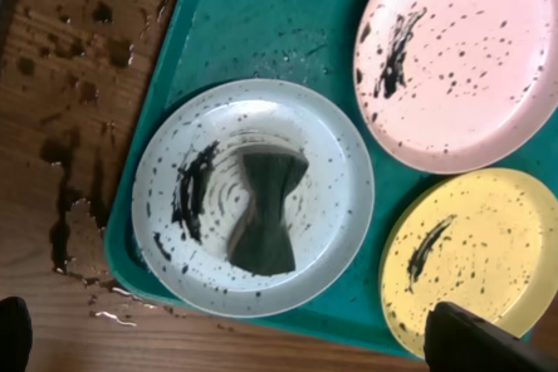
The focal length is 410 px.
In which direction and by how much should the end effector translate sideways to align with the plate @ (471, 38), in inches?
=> right 7.4 inches
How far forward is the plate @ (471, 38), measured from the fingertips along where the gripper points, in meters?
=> approximately 0.259 meters
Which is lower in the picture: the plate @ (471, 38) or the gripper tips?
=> the gripper tips
